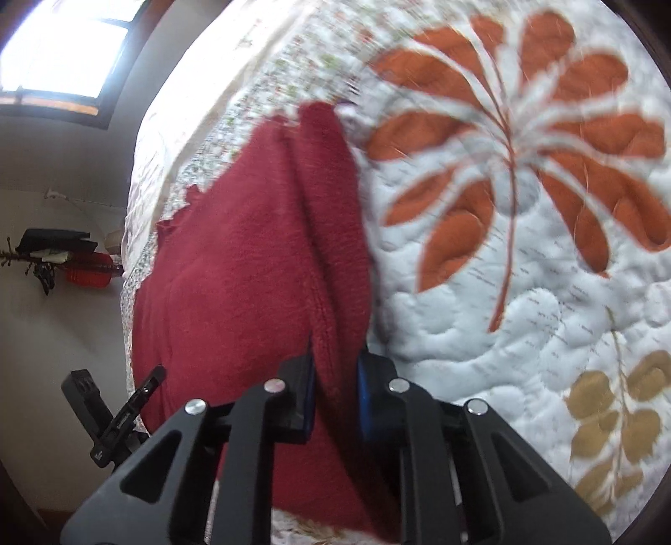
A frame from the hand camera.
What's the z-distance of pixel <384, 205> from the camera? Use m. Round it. 0.11 metres.
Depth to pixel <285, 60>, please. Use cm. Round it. 19 centimetres.
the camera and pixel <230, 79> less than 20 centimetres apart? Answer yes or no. No.
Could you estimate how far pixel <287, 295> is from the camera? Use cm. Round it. 14 centimetres.
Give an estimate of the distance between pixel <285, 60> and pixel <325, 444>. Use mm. 315 millimetres.
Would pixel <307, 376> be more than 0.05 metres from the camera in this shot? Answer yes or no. Yes.
